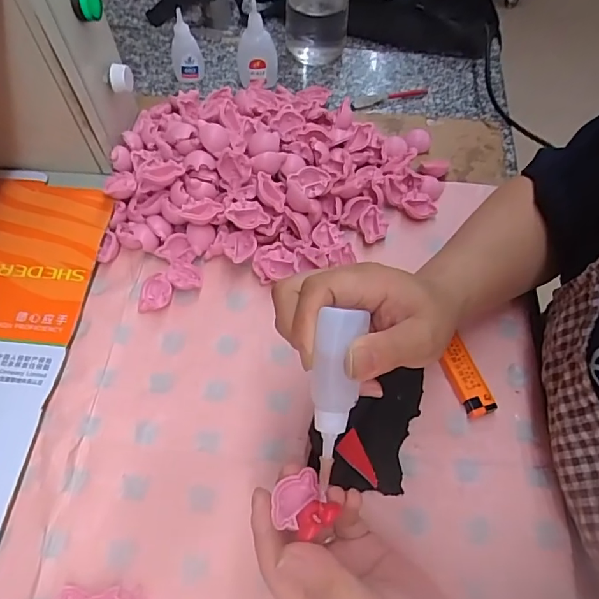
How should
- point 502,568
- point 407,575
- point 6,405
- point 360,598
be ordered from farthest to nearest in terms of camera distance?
point 6,405 > point 502,568 > point 407,575 > point 360,598

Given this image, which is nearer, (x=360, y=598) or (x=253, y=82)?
(x=360, y=598)

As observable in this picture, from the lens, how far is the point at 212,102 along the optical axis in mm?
462

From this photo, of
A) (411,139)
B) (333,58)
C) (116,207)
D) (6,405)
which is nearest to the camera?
(6,405)

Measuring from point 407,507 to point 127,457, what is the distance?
7.93 inches

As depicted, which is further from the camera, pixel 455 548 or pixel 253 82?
pixel 253 82

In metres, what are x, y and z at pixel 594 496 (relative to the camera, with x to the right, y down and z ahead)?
(0.175, 0.117, 0.286)

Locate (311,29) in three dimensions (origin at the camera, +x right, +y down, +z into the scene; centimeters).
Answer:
(1.5, -31.7, 56.7)

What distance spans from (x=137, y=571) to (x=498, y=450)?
26.3 cm

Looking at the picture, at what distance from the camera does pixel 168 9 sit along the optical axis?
2.016ft

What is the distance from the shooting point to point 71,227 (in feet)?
1.40

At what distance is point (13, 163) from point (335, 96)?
339mm

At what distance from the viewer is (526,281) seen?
37.6 centimetres

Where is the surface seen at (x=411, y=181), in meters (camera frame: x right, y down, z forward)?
(0.107, -0.112, 0.460)

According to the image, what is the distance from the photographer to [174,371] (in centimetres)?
38.2

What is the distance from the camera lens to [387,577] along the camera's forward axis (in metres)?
0.27

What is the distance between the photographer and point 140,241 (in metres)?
0.42

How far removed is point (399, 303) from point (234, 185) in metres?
0.23

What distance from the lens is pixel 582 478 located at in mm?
295

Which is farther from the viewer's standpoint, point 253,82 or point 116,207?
point 253,82

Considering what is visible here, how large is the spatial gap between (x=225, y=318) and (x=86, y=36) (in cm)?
26.2

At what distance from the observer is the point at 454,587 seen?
31.1 cm

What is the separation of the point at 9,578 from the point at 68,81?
0.36 metres
